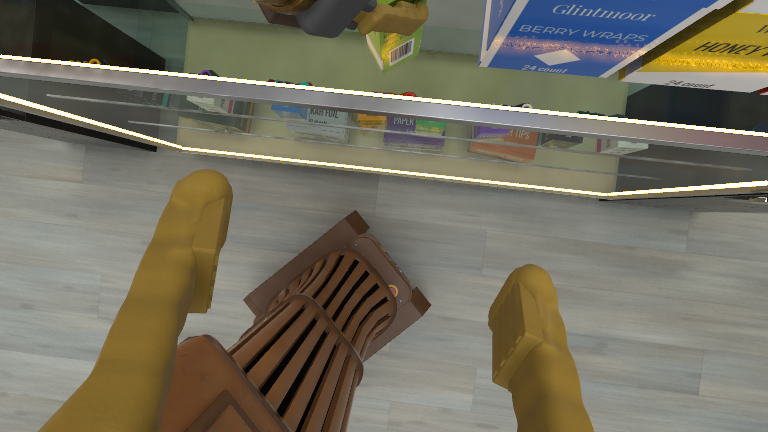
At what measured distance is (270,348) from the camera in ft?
1.871

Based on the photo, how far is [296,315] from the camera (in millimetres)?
808

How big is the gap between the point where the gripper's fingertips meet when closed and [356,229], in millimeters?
1223

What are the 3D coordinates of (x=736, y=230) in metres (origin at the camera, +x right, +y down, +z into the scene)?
(1.364, 0.056, 1.418)

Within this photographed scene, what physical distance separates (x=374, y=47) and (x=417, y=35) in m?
0.049

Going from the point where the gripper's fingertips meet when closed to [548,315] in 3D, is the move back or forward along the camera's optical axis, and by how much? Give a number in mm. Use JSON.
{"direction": "back", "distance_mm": 20}

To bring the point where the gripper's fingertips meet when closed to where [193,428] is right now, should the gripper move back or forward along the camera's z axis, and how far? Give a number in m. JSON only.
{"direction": "forward", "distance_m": 0.188}

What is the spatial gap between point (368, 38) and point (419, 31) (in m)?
0.063

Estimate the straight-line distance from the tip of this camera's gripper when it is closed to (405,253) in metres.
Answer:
1.344

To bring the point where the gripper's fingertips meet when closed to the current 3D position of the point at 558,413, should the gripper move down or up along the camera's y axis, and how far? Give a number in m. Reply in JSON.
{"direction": "down", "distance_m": 0.031}

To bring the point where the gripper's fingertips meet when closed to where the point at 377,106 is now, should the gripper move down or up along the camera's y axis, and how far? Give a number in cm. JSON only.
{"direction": "up", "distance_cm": 15.2}

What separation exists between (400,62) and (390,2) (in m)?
0.142

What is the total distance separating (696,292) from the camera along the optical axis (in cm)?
142.8

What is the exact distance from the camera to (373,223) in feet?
4.828

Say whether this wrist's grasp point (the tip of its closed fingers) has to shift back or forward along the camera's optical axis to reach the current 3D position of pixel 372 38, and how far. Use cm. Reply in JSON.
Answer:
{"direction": "forward", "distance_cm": 25.2}

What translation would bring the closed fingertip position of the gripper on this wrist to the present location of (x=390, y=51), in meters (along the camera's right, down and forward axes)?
(0.011, -0.189, 0.257)

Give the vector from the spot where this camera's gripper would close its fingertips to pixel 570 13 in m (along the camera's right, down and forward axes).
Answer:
(0.170, -0.193, 0.190)

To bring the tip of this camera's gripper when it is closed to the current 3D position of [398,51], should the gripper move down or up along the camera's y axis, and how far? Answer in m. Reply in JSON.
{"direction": "up", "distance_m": 0.194}

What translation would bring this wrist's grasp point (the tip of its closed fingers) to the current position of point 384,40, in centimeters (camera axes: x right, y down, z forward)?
(0.5, -18.5, 22.4)

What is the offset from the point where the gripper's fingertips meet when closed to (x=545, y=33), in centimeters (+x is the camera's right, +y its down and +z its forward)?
(16.5, -19.4, 22.9)
